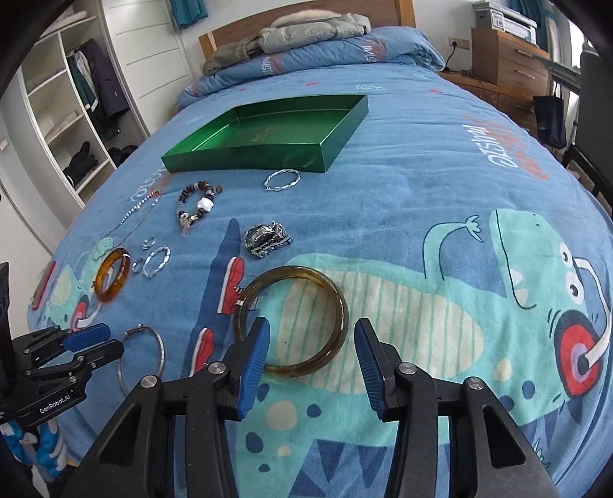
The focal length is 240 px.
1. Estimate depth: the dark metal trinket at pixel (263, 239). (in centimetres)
18.1 centimetres.
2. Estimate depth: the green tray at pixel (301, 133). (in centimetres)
31.5 centimetres.
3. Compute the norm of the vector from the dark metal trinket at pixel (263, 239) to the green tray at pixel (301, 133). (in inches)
8.6 inches.
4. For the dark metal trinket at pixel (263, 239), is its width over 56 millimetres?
No.
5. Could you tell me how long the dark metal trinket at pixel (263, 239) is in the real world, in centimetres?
3.5 centimetres.
